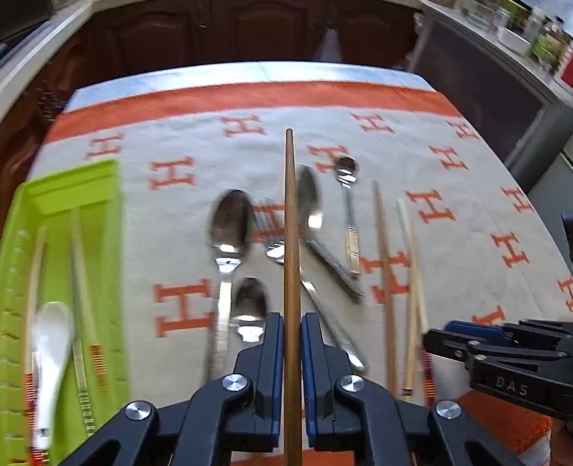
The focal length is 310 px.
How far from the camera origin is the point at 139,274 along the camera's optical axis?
23.6 centimetres

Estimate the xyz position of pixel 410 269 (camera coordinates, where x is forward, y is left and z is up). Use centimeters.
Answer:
(26.4, -11.3, -3.2)

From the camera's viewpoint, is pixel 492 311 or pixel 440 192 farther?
pixel 440 192

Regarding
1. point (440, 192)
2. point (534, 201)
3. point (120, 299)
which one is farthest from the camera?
point (534, 201)

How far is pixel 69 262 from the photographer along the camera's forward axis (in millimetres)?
231

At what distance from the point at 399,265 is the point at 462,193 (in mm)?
154

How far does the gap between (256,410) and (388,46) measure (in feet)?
4.006

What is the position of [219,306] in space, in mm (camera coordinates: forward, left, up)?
(228, 51, -55)

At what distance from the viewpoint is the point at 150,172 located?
30.4 centimetres

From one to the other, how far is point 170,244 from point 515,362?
26.8cm

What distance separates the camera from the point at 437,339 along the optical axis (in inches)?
7.76

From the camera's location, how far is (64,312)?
0.658 feet

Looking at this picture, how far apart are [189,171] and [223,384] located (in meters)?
0.269

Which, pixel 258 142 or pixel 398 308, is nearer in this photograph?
pixel 398 308

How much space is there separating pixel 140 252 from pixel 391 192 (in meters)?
0.256

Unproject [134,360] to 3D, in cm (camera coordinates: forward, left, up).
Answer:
(19.5, 11.3, -9.3)

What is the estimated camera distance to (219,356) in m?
0.205

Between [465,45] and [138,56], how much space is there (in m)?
1.010

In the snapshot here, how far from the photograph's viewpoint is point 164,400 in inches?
7.14

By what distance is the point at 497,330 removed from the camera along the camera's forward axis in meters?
0.184

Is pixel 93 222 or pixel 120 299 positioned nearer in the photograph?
pixel 120 299

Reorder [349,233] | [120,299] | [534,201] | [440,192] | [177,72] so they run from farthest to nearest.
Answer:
[534,201] → [177,72] → [440,192] → [349,233] → [120,299]

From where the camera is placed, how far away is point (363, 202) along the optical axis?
30.4 centimetres
